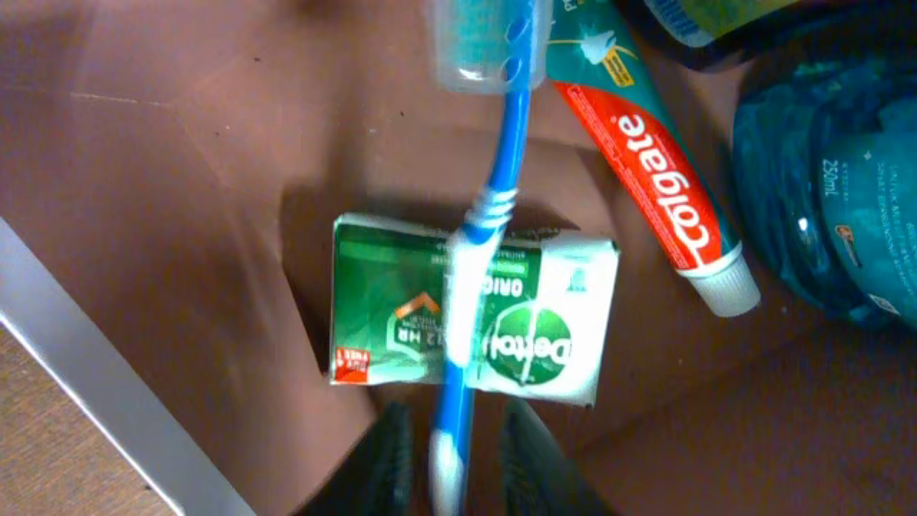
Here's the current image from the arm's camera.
1. Which direction, right or left, must x grow across the image so that the blue bottle at [826, 128] gets a larger x than the toothpaste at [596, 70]?
Right
2. To touch the blue bottle at [826, 128] and then the toothpaste, should the gripper travel to the left or right?
Left
